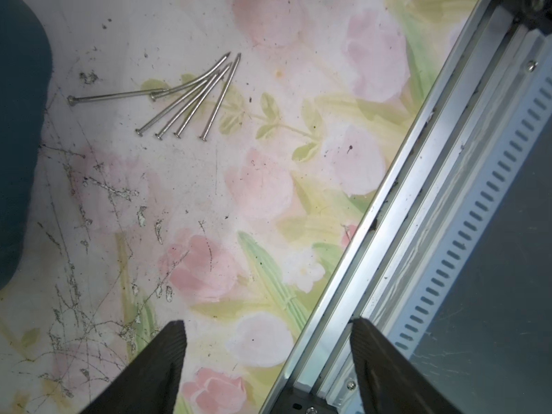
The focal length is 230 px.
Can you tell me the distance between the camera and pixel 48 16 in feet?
0.546

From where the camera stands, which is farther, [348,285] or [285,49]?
[348,285]

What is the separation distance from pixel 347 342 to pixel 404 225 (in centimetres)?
13.3

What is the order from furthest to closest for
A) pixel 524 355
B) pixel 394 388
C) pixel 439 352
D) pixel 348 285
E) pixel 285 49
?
pixel 524 355
pixel 439 352
pixel 348 285
pixel 285 49
pixel 394 388

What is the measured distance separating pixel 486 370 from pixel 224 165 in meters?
0.381

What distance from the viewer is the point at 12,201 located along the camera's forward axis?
6.29 inches

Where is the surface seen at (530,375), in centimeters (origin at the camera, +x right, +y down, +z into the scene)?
(31.8, 19.7, 30.6)

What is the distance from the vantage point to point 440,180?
0.244 metres

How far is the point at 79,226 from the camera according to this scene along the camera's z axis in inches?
7.69

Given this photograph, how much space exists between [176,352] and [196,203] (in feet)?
0.451

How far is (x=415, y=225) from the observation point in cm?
24.9

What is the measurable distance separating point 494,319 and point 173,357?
14.13 inches

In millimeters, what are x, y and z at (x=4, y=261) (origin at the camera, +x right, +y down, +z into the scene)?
(-206, 39, 169)

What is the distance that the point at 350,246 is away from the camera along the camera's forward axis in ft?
0.794

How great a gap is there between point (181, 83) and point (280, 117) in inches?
3.45

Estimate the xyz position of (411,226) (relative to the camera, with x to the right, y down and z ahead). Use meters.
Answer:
(0.140, 0.019, 0.248)

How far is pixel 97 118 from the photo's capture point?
0.602 feet

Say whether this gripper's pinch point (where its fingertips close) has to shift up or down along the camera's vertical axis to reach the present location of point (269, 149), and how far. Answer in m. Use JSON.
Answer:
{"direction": "up", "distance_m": 0.098}

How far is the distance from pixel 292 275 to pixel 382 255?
0.323 feet

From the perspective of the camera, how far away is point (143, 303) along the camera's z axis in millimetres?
216

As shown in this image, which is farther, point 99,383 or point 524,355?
point 524,355

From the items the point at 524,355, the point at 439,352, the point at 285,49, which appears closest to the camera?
the point at 285,49

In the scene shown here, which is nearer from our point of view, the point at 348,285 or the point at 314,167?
the point at 314,167

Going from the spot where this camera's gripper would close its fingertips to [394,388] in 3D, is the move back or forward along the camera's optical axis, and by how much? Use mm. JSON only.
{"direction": "back", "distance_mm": 26}

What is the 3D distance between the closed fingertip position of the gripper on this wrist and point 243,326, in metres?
0.158

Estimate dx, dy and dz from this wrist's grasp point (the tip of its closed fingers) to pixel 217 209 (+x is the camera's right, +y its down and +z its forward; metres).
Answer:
(-0.051, -0.046, 0.116)

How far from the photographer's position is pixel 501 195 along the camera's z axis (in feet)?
0.841
